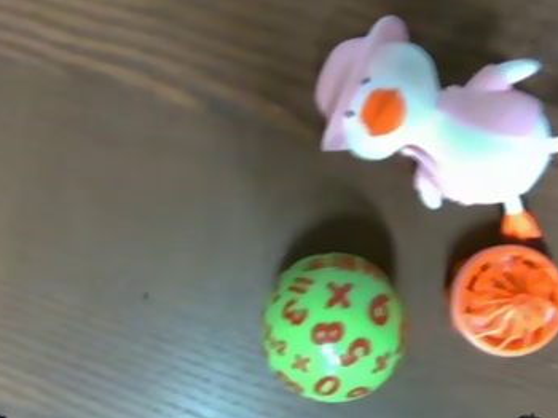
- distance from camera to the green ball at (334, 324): 20.6 centimetres
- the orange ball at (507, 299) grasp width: 5.1 centimetres
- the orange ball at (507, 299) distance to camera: 23.6 centimetres
